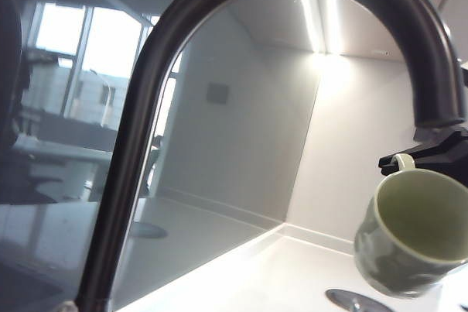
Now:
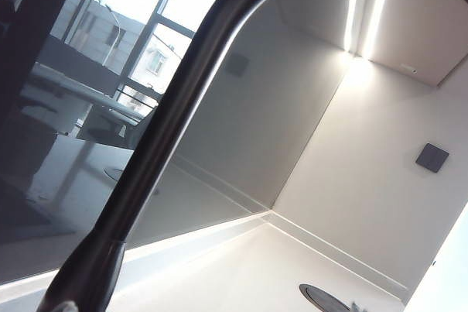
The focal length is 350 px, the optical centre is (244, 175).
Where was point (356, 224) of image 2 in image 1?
hidden
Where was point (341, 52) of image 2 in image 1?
[312, 54]
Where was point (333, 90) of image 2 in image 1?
[314, 92]
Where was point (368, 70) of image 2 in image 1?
[343, 64]
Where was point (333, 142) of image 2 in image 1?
[327, 141]
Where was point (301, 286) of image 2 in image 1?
[327, 292]
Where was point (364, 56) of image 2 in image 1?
[335, 52]
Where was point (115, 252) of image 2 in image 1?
[104, 311]
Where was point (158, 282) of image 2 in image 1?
out of view
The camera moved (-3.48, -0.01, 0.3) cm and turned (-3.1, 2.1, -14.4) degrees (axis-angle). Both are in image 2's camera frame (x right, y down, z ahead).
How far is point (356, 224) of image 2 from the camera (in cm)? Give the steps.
In image 1: hidden, so can't triangulate
Depth by eye ≈ 122.3 cm
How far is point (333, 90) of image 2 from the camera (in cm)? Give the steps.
In image 1: (314, 92)
Lens distortion: small
With the camera's turn undone = (314, 92) rotated by (3.1, -2.1, 14.4) degrees = (323, 91)
Disparity in x = 323 − 333 = -10 px
Pixels from centre = 323 − 244 = 79 px
Depth = (focal length × move right − pixels from centre × move ahead) / disparity = (350 × (-3.48) − 79 × 0.3) / (-10) = (-1218 − 23.7) / (-10) = -1241.7 / (-10) = 124.2 cm
